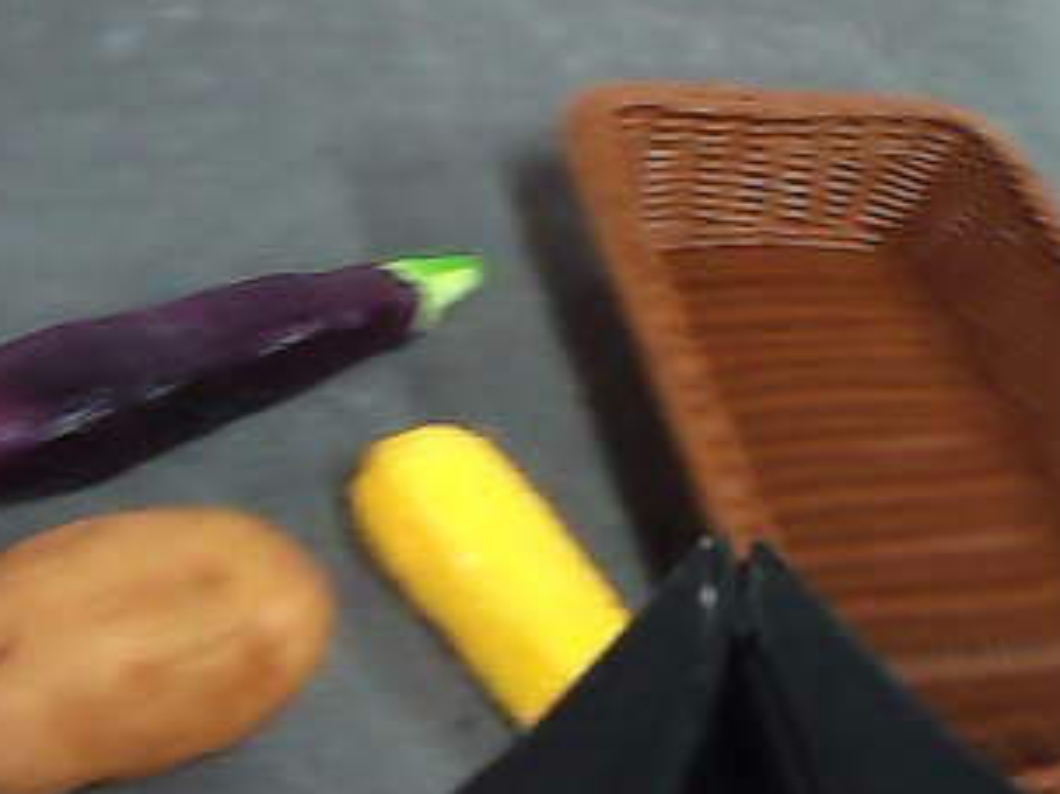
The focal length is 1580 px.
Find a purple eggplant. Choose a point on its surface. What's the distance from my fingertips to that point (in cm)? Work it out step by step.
Where the fingertips would meet: pixel (731, 596), depth ≈ 13.3 cm
Purple eggplant: pixel (89, 397), depth ≈ 42.1 cm
Ahead = object depth - fingertip depth = 42.1 - 13.3 = 28.8 cm
Right of the fingertips ≈ -17.0 cm
Down from the fingertips ≈ 0.5 cm
Distance = √(ahead² + right² + down²) = √(28.8² + (-17.0)² + 0.5²) = 33.4 cm
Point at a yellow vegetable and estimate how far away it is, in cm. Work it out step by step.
Pixel: (477, 550)
Edges: (420, 611), (545, 504)
Apparent size = √((545 - 420)² + (611 - 504)²) = 165 px
Actual size ≈ 4.4 cm
Depth = focal length × actual size / apparent size = 1580 × 4.4 / 165 = 42.1 cm
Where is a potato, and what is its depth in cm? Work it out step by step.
Pixel: (127, 641)
Edges: (89, 518), (147, 774)
Apparent size = √((147 - 89)² + (774 - 518)²) = 262 px
Actual size ≈ 6.0 cm
Depth = focal length × actual size / apparent size = 1580 × 6.0 / 262 = 36.2 cm
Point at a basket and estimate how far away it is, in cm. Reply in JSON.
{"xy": [904, 379], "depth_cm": 59.9}
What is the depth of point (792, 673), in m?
0.10
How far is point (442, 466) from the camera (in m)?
0.44
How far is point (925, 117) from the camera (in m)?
0.62
